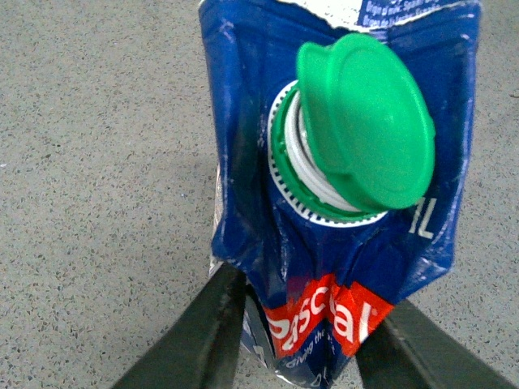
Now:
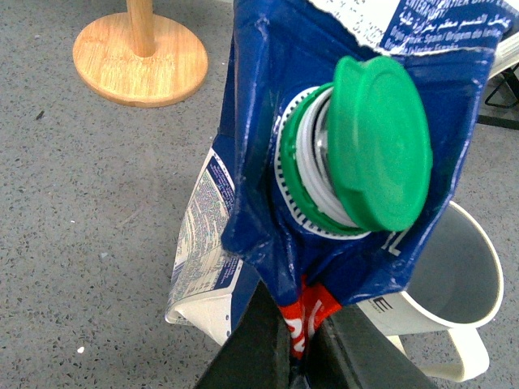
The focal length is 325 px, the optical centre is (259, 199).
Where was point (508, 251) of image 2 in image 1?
out of view
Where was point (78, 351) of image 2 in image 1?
hidden
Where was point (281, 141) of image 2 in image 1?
moved
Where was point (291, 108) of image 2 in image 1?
moved
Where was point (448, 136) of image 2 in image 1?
on the gripper
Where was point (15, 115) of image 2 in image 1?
hidden
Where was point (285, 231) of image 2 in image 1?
moved
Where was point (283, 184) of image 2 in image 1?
moved
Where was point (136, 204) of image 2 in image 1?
hidden
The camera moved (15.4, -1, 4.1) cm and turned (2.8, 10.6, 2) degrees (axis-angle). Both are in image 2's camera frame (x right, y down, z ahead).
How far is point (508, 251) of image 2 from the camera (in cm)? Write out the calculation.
Match in image 1: out of view, so can't triangulate
Depth by eye ≈ 32.5 cm
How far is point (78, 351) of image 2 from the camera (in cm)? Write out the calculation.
Match in image 1: hidden, so can't triangulate
Depth by eye ≈ 19.9 cm
